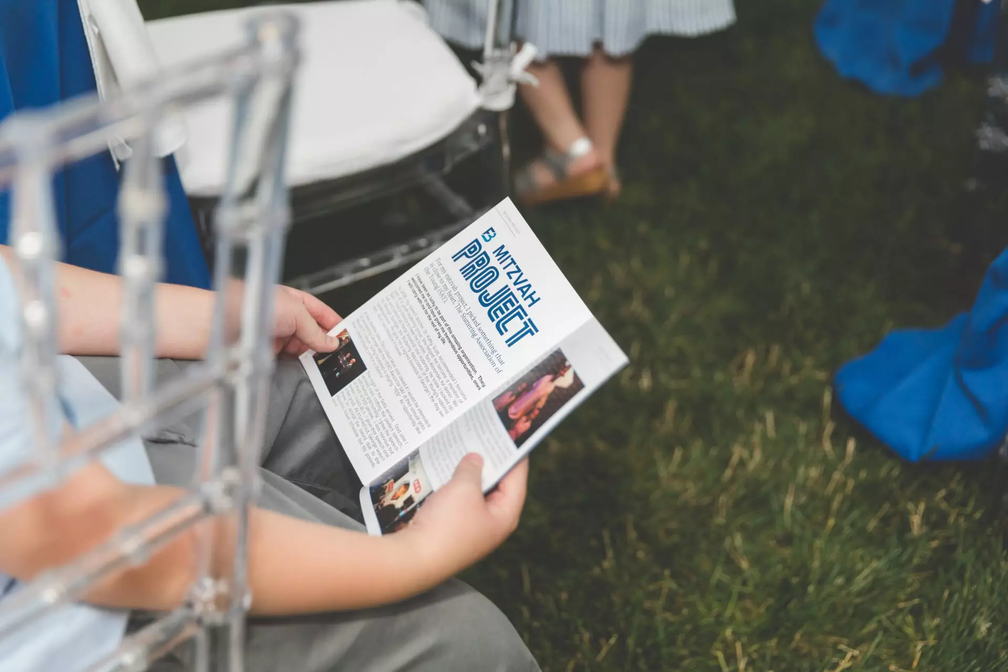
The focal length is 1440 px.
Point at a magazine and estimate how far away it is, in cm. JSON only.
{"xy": [459, 366], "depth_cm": 104.7}
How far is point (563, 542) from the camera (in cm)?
146.6
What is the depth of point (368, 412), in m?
1.073
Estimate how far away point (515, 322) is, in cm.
103.1
